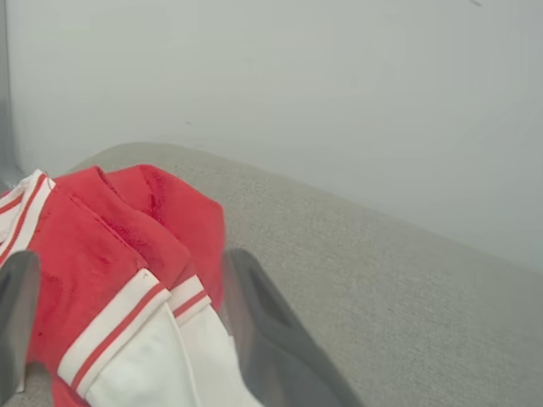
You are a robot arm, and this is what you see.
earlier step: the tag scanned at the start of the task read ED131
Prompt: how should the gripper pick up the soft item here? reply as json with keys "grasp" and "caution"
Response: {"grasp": "pinch a raised fold and lift slowly", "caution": "don't drag or snag the cloth"}

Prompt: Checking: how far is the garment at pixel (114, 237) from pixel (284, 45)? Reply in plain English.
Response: Straight line: 45.4 cm.

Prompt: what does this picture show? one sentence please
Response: a red and white piece of clothing with striped trim lies on a grey surface in front of a pale wall, with two dark gripper fingers in the foreground.

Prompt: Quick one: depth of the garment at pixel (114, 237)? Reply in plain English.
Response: It's 22.4 cm away.

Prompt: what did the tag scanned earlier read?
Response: it read ED131

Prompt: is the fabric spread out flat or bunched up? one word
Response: bunched

